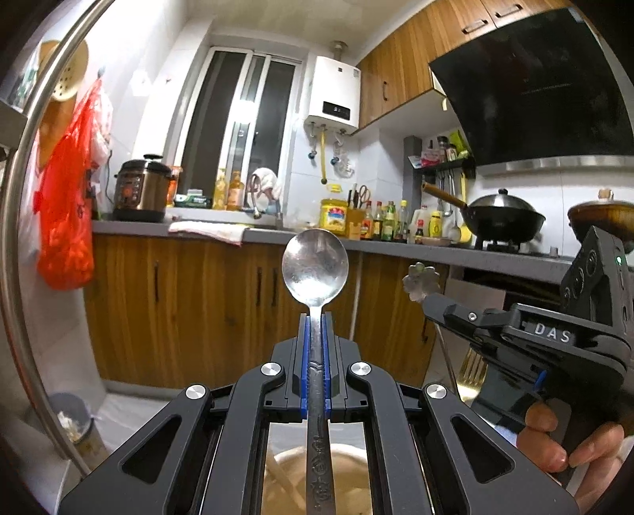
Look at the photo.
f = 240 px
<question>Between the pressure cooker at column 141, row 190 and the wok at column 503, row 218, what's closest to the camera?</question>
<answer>the wok</answer>
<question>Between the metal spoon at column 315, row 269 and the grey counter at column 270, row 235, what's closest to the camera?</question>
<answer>the metal spoon</answer>
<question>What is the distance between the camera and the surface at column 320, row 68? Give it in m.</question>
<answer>1.275 m</answer>
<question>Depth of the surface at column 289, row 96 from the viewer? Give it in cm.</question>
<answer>155.8 cm</answer>
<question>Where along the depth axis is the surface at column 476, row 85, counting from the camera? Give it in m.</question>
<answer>0.694 m</answer>
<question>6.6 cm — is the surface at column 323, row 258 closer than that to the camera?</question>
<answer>no</answer>
